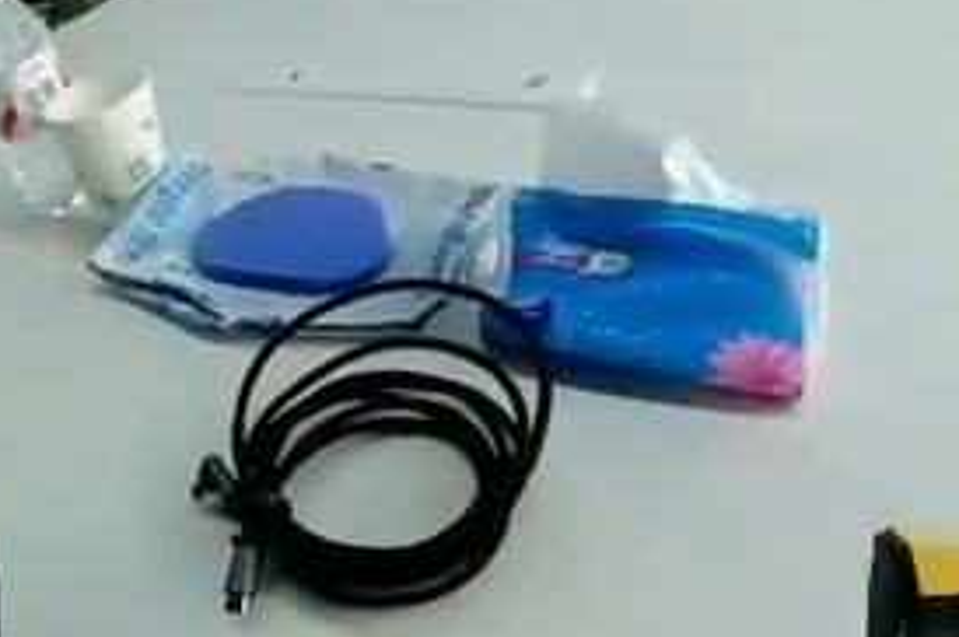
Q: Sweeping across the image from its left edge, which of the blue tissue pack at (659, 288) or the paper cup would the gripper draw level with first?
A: The paper cup
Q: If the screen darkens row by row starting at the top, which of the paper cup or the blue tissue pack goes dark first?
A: The paper cup
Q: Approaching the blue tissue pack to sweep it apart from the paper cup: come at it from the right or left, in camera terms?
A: Left
